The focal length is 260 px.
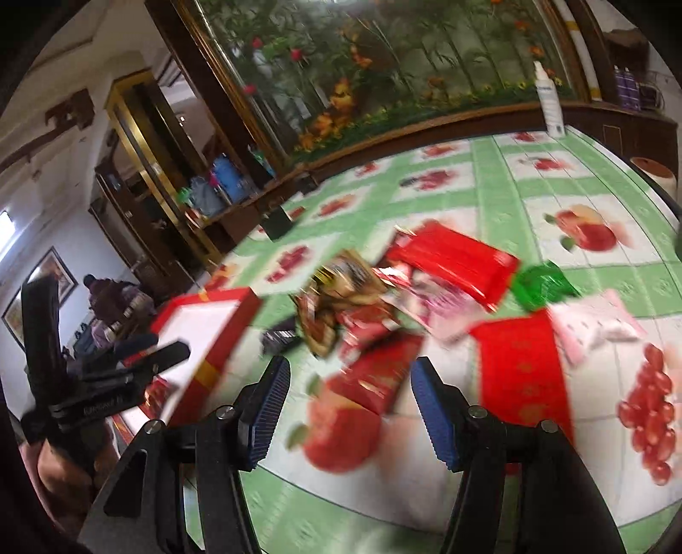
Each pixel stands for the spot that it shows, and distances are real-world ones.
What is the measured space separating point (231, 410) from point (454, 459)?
72 millimetres

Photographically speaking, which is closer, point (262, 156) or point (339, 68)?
point (339, 68)

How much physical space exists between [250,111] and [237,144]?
0.269m

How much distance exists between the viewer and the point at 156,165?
5.211 ft

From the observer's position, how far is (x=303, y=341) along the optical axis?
246mm

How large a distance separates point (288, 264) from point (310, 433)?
10.97 inches

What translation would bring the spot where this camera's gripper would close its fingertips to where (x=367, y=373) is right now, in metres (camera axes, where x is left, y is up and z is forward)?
(-0.012, -0.016, 0.036)

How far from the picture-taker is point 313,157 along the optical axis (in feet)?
4.510

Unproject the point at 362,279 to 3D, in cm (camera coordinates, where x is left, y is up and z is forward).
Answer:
(-1.3, 1.3, 23.2)

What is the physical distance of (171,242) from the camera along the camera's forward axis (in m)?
3.243

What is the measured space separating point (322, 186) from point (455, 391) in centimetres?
72.9

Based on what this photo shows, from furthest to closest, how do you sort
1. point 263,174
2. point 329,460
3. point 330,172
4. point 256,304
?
point 263,174 → point 330,172 → point 256,304 → point 329,460

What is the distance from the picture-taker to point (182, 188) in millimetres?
1731

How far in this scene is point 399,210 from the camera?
1.198 feet

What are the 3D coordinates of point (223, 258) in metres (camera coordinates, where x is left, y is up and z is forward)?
(1.111, 0.314, 2.150)

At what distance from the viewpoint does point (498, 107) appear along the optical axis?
0.822 m

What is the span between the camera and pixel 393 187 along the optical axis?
0.452m

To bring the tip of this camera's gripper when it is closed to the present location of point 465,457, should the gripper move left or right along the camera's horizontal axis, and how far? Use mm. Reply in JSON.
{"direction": "right", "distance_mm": 33}

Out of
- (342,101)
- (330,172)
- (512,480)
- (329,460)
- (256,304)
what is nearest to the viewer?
(512,480)

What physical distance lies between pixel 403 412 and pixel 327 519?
0.279ft

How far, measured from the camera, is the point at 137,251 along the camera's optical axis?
11.662ft

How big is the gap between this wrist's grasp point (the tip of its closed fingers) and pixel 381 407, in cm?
4.7

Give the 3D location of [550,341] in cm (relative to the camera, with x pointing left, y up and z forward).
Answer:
(-12.1, -2.9, 12.2)

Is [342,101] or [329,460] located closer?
[329,460]

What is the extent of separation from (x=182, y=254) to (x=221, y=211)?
2265mm

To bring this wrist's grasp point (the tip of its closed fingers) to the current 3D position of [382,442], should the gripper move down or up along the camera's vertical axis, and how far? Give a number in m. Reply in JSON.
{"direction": "down", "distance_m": 0.055}

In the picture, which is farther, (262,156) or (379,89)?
(262,156)
